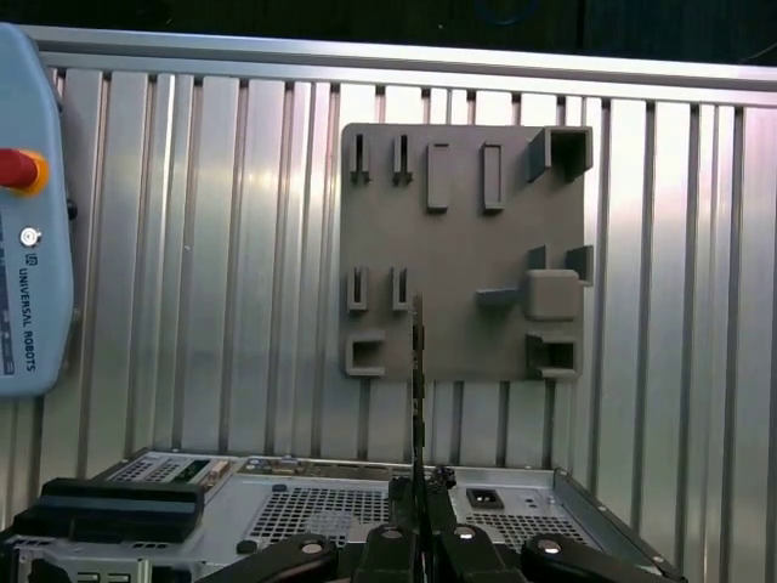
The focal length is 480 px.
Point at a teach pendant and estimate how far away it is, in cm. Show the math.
Position in the image: (30, 219)
Opposite edges: (37, 50), (37, 395)
Span in pixels = 395 - 50 = 345 px
True span ~ 26.9 cm
Depth = focal length * true span / span in pixels = 480 * 26.9 / 345 = 37.4 cm
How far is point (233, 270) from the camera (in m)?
0.408
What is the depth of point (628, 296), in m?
0.412
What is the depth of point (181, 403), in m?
0.405
